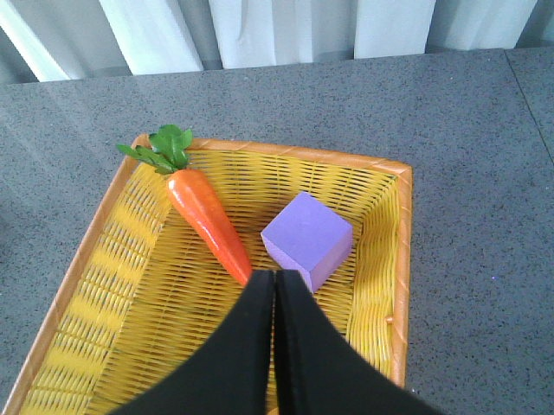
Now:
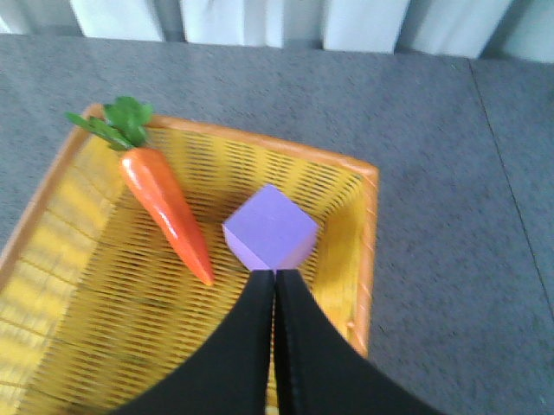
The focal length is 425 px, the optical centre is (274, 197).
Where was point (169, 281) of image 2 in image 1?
[215, 290]
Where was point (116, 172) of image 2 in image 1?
[163, 194]
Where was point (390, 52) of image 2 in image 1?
[422, 53]
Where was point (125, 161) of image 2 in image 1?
[170, 183]
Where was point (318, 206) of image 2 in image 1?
[354, 208]
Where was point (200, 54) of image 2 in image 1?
[236, 78]
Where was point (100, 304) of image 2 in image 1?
[154, 316]
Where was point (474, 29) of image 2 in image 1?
[506, 19]
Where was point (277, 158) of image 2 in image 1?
[311, 167]
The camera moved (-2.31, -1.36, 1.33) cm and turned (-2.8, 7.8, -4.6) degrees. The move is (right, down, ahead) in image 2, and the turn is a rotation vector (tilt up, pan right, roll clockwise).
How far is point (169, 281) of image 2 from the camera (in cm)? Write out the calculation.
Match in image 1: (215, 290)
Lens distortion: small
With the camera's turn undone = (215, 290) rotated by (2.8, -7.8, 4.6) degrees = (149, 263)
Parallax in x = 149 − 169 = -20 px
Pixels from centre = 149 − 274 = -125 px
Depth = (focal length × move right − pixels from centre × move ahead) ÷ parallax = (425 × (-2.31) − (-125) × 1.33) ÷ (-20) = (-981.75 − (-166.25)) ÷ (-20) = -815.5 ÷ (-20) = 40.8 cm
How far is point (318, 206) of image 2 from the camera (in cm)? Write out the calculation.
Match in image 1: (354, 208)
Lens distortion: small
With the camera's turn undone = (354, 208) rotated by (2.8, -7.8, 4.6) degrees = (295, 191)
Parallax in x = 295 − 318 = -23 px
Pixels from centre = 295 − 274 = 21 px
Depth = (focal length × move right − pixels from centre × move ahead) ÷ parallax = (425 × (-2.31) − 21 × 1.33) ÷ (-23) = (-981.75 − 27.93) ÷ (-23) = -1009.68 ÷ (-23) = 43.9 cm
